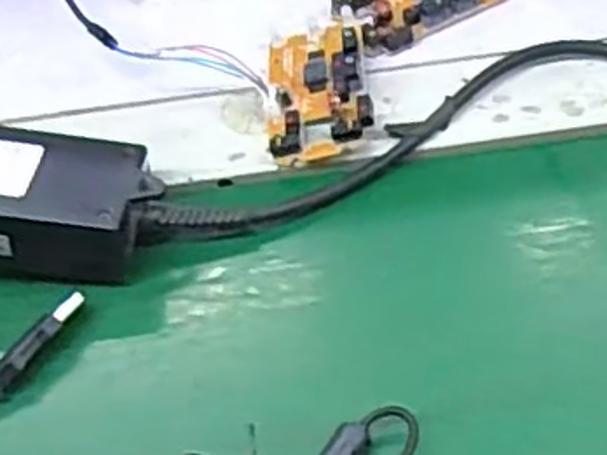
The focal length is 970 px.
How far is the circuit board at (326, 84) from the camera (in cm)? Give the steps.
Endpoints: (325, 25), (325, 160)
Physical size: about 5.8 cm
Size in pixels = 160 - 25 = 135 px
Distance from the camera = focal length * physical size / size in pixels = 970 * 5.8 / 135 = 41.7 cm
